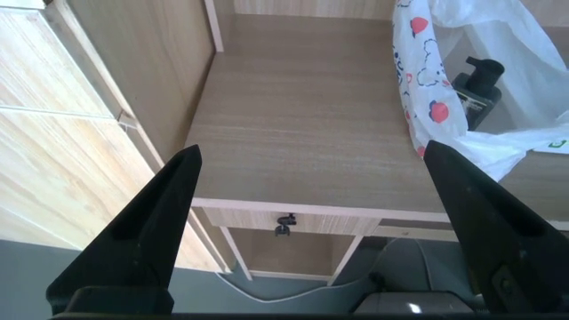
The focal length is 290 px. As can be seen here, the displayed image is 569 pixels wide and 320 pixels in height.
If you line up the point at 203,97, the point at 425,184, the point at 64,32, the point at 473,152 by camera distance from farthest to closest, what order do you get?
the point at 203,97, the point at 425,184, the point at 473,152, the point at 64,32

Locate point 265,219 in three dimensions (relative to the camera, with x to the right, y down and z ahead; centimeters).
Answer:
(-2.8, 8.8, 46.2)

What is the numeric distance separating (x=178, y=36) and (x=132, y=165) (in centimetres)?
21.0

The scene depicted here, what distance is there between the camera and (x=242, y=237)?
76.3cm

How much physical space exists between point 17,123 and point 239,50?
37.8 centimetres

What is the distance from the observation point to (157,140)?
1.397 feet

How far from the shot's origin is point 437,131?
35.4cm

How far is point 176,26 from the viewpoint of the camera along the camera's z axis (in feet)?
1.413

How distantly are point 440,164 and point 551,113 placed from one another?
384 millimetres

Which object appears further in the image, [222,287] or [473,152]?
[222,287]

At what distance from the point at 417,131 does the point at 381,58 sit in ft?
0.760

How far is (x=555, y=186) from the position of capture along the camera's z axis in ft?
1.391

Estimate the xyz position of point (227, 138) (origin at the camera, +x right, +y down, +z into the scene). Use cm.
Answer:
(-8.9, -4.2, 46.1)

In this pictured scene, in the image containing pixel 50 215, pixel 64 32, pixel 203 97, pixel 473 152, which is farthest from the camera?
pixel 50 215

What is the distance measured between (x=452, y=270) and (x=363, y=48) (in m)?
0.854

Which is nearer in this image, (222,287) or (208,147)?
(208,147)

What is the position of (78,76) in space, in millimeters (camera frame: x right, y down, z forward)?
(-211, -91, 294)

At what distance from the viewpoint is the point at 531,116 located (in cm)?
37.9

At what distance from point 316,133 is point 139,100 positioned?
0.263 metres

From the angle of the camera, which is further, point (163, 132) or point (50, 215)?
point (50, 215)

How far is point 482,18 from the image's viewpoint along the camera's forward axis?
417 millimetres

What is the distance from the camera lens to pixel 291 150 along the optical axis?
1.478 feet

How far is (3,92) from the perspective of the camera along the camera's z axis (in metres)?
0.324
